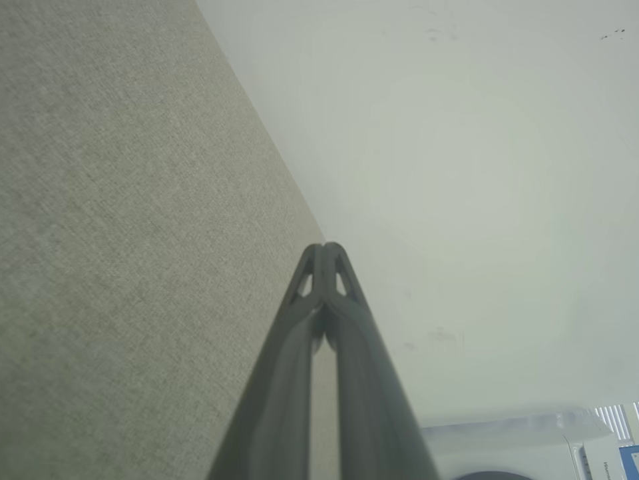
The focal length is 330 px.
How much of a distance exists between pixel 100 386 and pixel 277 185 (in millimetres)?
262

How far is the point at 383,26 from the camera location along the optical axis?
18.96 inches

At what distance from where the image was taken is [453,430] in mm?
1129

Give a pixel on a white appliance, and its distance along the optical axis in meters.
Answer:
[511, 434], 1.040 meters

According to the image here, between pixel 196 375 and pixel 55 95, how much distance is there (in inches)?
6.57

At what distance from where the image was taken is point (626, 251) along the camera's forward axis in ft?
2.150

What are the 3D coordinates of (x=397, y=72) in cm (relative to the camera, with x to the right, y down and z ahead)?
(12.7, -27.5, 51.7)

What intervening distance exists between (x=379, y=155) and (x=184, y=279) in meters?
0.478

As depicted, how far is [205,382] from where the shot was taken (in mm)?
202

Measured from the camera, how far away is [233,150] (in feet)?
1.005

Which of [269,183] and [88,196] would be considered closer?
[88,196]

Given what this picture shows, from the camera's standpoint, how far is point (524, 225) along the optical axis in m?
0.651

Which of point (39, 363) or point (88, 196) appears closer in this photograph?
point (39, 363)

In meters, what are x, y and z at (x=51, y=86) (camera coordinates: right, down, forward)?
(-0.134, -0.077, 0.162)

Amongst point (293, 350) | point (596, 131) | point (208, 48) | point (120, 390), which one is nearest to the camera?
point (293, 350)

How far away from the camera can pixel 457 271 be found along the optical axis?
74.0 cm

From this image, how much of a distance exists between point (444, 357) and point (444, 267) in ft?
1.100

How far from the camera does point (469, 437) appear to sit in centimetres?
108.8
